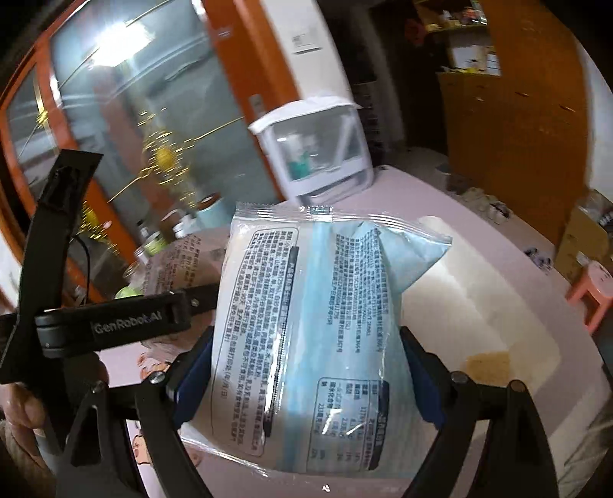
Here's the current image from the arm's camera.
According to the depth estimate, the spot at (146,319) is 10.5 cm from the camera.
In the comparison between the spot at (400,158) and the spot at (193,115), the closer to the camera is the spot at (193,115).
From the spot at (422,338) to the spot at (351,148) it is 51.0 cm.
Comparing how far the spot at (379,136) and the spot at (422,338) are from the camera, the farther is the spot at (379,136).
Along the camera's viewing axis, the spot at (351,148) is 58.0 cm out.
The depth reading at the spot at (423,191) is 56.6 cm.
